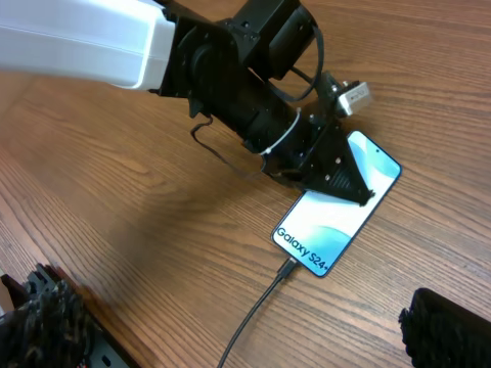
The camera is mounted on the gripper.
Suppose you drive the end effector forward by 300 millimeters. Would you still come up short of the phone at (319,226)? -> No.
Is the phone at (319,226) further left than the gripper is? -> No.
